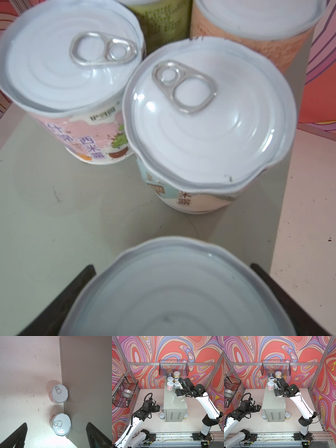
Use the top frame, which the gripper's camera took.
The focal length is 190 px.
**Could you tell me the side and height adjustment to line the gripper up with the pink tin near column 67, row 73? Measure in metres.**
left by 0.05 meters, then up by 0.08 meters

**How far is the pink tin near column 67, row 73 beyond where the jaws currently end, along the gripper axis? Measure in metres.**
0.04 meters

